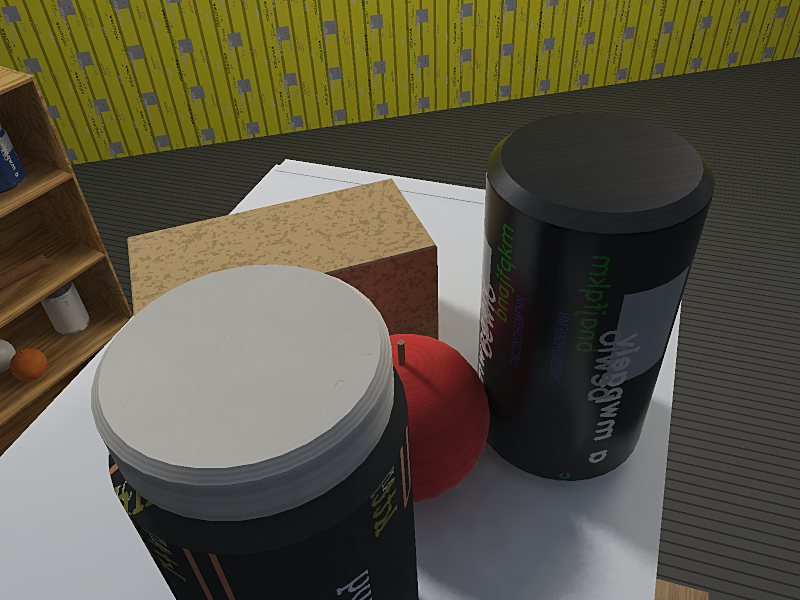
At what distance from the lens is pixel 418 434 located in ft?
0.73

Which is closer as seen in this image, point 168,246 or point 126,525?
point 126,525

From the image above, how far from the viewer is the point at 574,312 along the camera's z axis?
201mm

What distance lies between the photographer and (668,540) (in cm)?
142.3

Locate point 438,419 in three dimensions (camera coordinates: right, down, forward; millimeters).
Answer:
(13, 39, 224)

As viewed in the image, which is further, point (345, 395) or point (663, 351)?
point (663, 351)

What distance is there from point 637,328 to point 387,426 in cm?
10.2

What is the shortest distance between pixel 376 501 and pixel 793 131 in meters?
3.04

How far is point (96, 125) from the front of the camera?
8.678 feet

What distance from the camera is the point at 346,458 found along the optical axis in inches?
4.83

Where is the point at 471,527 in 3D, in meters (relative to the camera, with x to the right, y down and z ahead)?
(0.026, 0.083, 0.248)

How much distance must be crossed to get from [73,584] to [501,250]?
187 millimetres

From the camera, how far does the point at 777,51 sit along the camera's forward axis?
10.272ft

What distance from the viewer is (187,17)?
8.104 ft

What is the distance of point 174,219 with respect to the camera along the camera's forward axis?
2398 mm

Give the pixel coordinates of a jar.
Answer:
(262, 439)
